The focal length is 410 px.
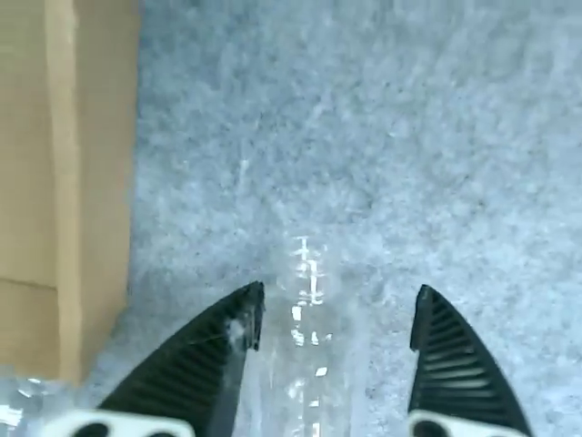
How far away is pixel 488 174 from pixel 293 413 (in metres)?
0.125

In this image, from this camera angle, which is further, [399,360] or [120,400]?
[399,360]

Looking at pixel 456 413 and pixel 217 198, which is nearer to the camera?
pixel 456 413

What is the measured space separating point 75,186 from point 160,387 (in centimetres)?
4.8

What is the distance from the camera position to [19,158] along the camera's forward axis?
132 mm

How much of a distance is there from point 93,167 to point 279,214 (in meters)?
0.060

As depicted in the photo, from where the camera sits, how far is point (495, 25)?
0.373 ft

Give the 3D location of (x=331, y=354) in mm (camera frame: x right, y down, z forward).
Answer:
(12, 55, 167)

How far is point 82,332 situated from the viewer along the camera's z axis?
11.4 centimetres

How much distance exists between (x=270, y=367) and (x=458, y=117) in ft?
0.387

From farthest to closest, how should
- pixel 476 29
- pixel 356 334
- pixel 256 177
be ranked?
pixel 356 334 → pixel 256 177 → pixel 476 29

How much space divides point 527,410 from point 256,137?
6.38 inches

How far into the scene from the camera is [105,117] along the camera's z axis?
0.102 m

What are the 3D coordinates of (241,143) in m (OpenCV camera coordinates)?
(-0.019, -0.024, 0.130)

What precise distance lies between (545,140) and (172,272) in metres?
0.133

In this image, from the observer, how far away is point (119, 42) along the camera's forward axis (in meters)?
0.102

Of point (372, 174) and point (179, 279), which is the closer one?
point (372, 174)

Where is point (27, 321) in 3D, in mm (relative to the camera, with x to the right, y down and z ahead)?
(-91, 34, 137)

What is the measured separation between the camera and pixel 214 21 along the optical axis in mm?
115

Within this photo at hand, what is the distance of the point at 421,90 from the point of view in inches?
4.78

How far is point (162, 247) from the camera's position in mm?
147

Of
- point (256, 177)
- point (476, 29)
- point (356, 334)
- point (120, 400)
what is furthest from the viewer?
point (356, 334)

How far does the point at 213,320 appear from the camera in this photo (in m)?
0.100
